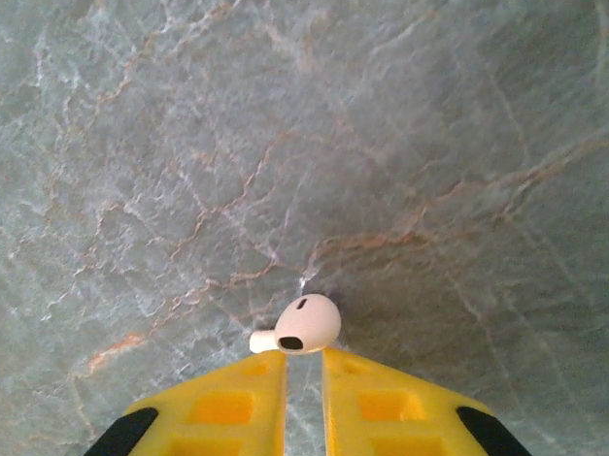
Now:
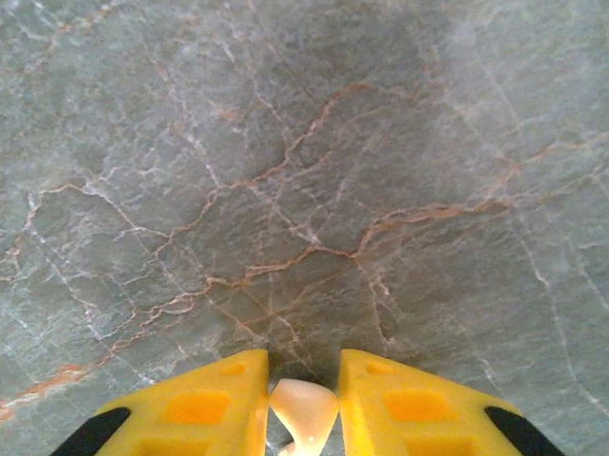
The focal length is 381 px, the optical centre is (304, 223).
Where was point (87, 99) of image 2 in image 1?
[119, 147]
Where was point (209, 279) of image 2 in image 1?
[207, 280]
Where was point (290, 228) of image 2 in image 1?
[256, 246]
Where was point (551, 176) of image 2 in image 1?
[463, 213]
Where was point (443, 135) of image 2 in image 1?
[360, 174]
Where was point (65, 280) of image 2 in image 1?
[122, 272]
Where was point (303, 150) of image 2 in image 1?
[255, 185]
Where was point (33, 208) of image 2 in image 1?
[99, 220]
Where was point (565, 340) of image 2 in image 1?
[507, 372]
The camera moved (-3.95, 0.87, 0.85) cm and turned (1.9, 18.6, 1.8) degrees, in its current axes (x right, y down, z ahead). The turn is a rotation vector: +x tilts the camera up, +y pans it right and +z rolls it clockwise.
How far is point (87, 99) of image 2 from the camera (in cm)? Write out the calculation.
Same point in image 1: (119, 147)
Lens distortion: small
Without the rotation = (119, 147) rotated by (-1.9, -18.6, -1.8) degrees = (-71, 152)
Disparity in x = -71 − 87 = -158 px
Pixels from centre = -71 − 304 = -375 px
Depth = (focal length × move right − pixels from centre × move ahead) ÷ disparity = (381 × (-3.95) − (-375) × 0.85) ÷ (-158) = (-1504.95 − (-318.75)) ÷ (-158) = -1186.2 ÷ (-158) = 7.5 cm
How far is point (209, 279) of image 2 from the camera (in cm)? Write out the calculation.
Same point in image 1: (207, 280)
Lens distortion: small
Without the rotation = (207, 280) rotated by (-1.9, -18.6, -1.8) degrees = (59, 309)
Disparity in x = 59 − 209 = -150 px
Pixels from centre = 59 − 304 = -245 px
Depth = (focal length × move right − pixels from centre × move ahead) ÷ disparity = (381 × (-3.95) − (-245) × 0.85) ÷ (-150) = (-1504.95 − (-208.25)) ÷ (-150) = -1296.7 ÷ (-150) = 8.6 cm
